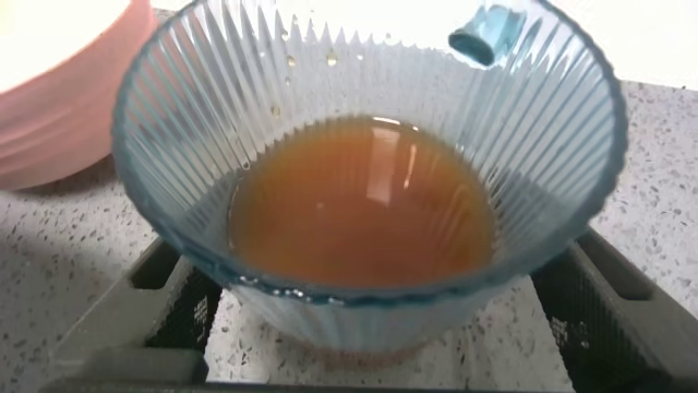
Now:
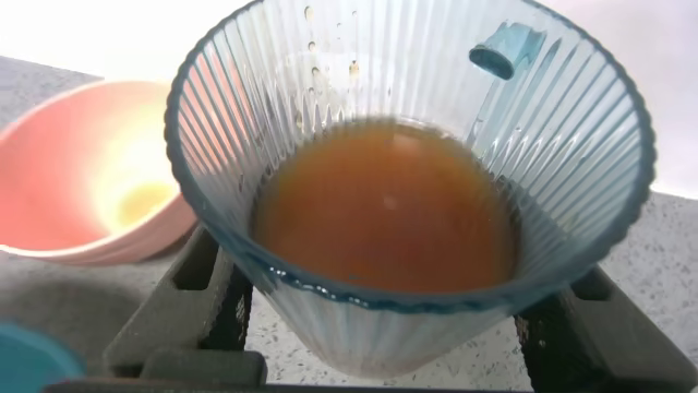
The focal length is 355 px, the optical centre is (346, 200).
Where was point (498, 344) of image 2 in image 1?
hidden
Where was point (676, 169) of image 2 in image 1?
out of view
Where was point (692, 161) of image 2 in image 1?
out of view
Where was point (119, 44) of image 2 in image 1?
out of view
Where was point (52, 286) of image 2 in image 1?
out of view
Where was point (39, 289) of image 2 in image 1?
out of view
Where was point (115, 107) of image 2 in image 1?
out of view
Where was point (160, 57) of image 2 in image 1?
out of view
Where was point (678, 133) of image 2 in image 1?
out of view
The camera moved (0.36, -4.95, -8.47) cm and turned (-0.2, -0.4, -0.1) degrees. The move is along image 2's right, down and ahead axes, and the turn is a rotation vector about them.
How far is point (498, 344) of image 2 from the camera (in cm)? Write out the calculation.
Match in image 1: hidden, so can't triangulate
Depth by eye ≈ 22.7 cm
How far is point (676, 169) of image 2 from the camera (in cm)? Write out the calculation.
Match in image 1: out of view, so can't triangulate
Depth by eye ≈ 26.8 cm
